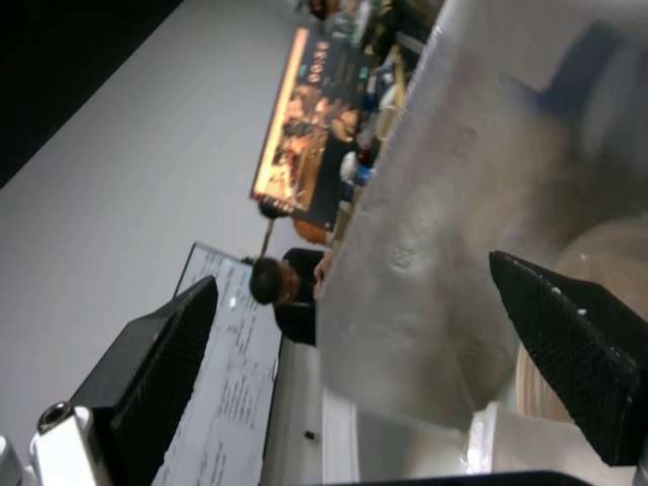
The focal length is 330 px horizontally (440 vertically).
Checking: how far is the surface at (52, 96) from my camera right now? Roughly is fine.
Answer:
9 feet.
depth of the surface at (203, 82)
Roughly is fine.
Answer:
12 feet.
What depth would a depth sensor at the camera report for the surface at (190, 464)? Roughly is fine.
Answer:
6 feet.
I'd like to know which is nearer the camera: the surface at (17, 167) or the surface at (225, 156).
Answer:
The surface at (17, 167).
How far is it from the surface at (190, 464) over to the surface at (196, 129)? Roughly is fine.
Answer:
8 feet.
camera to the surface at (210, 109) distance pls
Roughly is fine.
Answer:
11 feet.
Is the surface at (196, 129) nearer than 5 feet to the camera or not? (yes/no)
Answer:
No.
